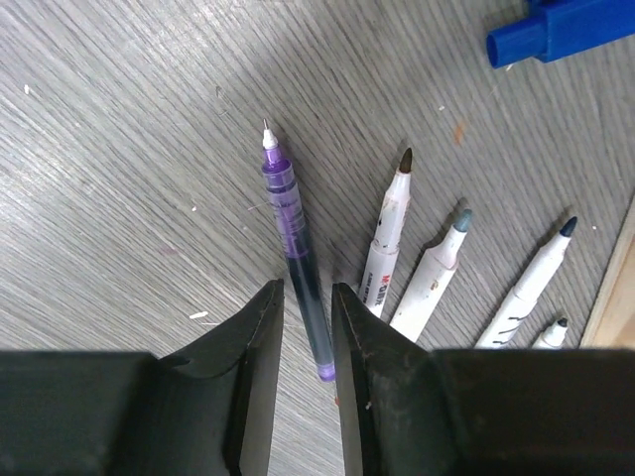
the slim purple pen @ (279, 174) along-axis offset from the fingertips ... 0.7 centimeters
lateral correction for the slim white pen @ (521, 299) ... right
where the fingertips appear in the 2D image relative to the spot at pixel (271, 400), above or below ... above
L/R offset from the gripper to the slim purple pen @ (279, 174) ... 0.7 centimeters left
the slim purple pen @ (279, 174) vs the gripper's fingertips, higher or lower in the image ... higher
